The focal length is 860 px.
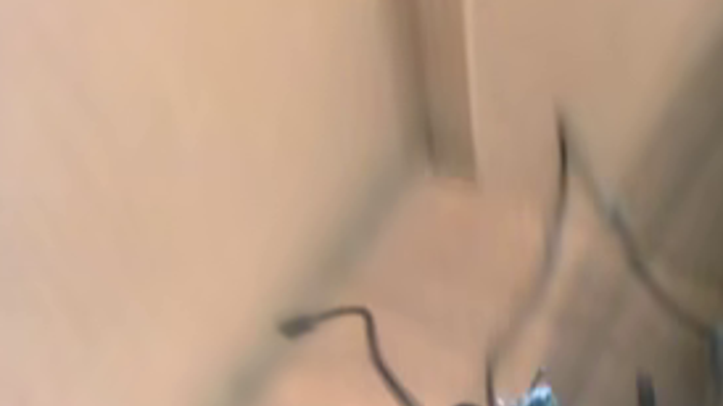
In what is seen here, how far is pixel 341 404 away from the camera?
646 mm

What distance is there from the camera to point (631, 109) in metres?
0.610

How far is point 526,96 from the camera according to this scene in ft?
2.195

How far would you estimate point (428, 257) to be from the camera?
70.7 centimetres

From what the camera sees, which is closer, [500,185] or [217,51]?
[217,51]

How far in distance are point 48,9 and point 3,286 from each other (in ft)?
0.468

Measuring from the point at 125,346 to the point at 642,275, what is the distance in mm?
376

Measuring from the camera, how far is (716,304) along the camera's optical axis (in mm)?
630

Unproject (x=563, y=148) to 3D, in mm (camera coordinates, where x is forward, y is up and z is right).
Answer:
(690, 44, 166)

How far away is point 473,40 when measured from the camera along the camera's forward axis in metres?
0.658

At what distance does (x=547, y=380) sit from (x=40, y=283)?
34.2 centimetres

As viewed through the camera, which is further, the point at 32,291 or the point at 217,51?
the point at 217,51

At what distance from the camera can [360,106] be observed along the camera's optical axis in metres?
0.699

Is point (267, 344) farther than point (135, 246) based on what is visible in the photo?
Yes

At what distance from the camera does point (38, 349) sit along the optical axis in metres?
0.508

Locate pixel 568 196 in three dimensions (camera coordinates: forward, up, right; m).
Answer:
(0.716, 0.005, 0.177)

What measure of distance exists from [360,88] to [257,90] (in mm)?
126

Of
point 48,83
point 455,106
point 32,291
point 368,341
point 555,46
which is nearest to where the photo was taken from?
point 48,83

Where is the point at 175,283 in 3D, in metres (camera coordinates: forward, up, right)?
(0.585, -0.051, -0.116)

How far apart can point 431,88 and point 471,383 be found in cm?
25.3

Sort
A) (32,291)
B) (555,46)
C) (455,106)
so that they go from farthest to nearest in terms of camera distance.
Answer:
(455,106), (555,46), (32,291)

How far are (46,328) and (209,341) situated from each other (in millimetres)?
153

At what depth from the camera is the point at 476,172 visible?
0.750 meters
